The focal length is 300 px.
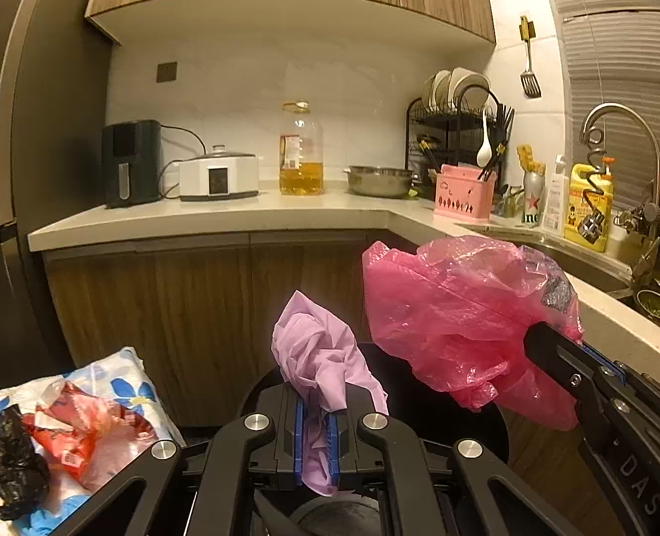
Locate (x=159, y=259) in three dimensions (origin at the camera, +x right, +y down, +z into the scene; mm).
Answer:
(-413, -27, 660)

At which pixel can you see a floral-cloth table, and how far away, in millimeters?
(130, 381), 325 millimeters

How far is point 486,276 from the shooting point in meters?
0.117

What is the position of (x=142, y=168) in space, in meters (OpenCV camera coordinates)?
(-0.622, -0.348, 0.851)

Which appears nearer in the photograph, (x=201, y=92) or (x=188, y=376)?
(x=188, y=376)

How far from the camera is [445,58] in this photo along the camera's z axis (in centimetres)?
117.6

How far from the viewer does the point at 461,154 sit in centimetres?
99.0

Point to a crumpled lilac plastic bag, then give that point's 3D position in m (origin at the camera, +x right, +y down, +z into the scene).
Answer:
[317, 357], at (-0.004, 0.030, 0.101)

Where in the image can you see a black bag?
[16, 460]

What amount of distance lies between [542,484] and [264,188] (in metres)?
1.201

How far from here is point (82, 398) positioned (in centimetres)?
18.4

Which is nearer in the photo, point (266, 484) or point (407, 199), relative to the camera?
point (266, 484)

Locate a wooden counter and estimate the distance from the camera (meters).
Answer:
(218, 218), 0.659 meters

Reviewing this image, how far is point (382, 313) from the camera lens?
132mm

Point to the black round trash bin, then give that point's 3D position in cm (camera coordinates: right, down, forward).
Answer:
[490,426], at (14.3, 13.5, 21.4)

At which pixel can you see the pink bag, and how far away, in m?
[455, 322], 0.120 m

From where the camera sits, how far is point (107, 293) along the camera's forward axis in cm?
64.4

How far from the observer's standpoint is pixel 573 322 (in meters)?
0.103

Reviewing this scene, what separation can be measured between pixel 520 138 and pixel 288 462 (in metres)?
1.205

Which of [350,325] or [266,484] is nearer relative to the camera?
[266,484]

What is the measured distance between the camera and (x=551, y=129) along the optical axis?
0.734 metres

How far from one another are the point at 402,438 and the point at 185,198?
38.89 inches

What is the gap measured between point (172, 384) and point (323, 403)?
878mm
